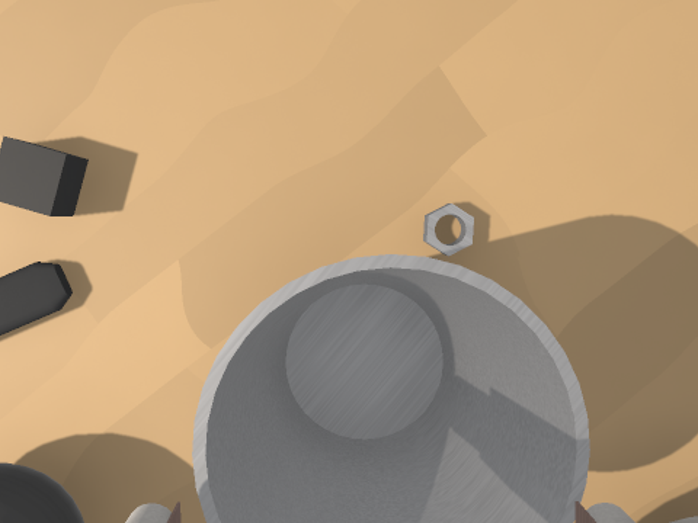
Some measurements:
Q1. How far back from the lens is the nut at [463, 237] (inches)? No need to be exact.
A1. Roughly 9 inches

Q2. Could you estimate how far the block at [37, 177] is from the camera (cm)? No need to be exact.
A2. Roughly 21 centimeters

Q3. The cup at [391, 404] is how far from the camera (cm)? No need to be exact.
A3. Roughly 24 centimeters

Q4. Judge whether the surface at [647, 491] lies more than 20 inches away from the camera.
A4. No

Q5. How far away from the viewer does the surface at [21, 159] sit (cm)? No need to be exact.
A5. Roughly 21 centimeters

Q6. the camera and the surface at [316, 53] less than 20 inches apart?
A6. Yes

